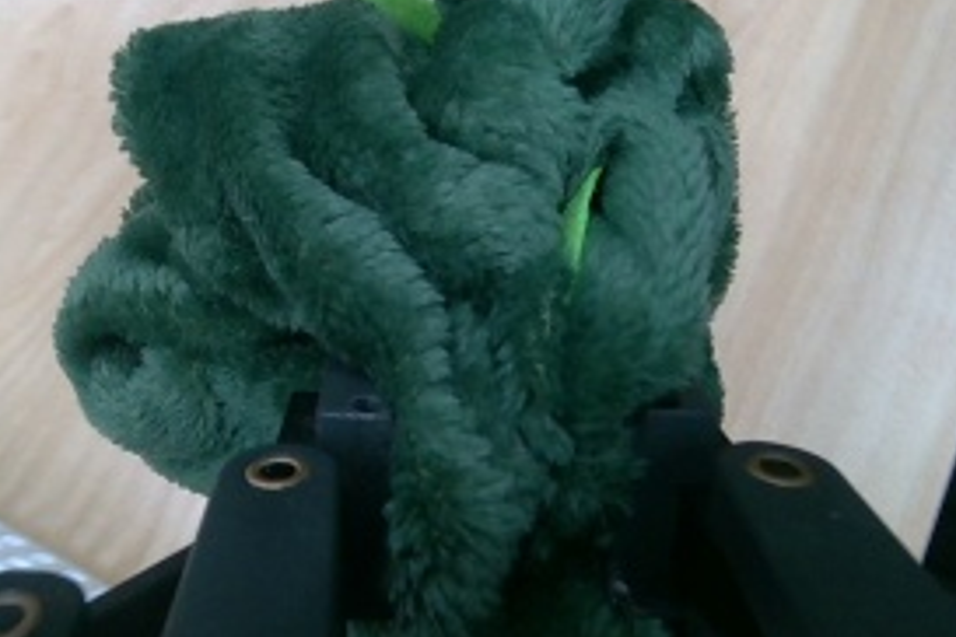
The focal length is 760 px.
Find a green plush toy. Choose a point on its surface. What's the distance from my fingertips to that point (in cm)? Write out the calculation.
Where the fingertips would meet: at (468, 358), depth: about 11.4 cm
Green plush toy: at (432, 208), depth: about 7.4 cm
Ahead = object depth - fingertip depth = 7.4 - 11.4 = -4.0 cm
Right of the fingertips: about -0.7 cm
Down from the fingertips: about -1.7 cm
Distance = sqrt(ahead^2 + right^2 + down^2) = sqrt((-4.0)^2 + (-0.7)^2 + (-1.7)^2) = 4.4 cm
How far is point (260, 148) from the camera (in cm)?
8.2
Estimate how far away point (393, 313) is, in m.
0.077
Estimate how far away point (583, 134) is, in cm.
7.6
